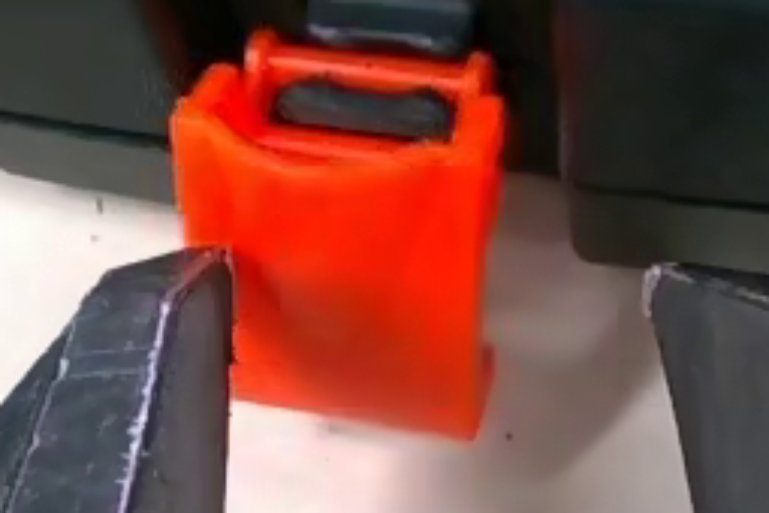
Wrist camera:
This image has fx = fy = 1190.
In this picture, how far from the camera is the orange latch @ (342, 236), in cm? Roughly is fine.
10 cm
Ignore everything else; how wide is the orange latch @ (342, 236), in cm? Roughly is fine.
3 cm
